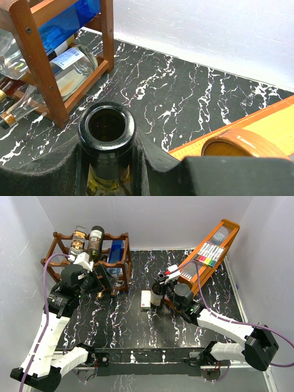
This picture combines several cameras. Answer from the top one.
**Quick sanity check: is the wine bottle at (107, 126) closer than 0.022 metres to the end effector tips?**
No.

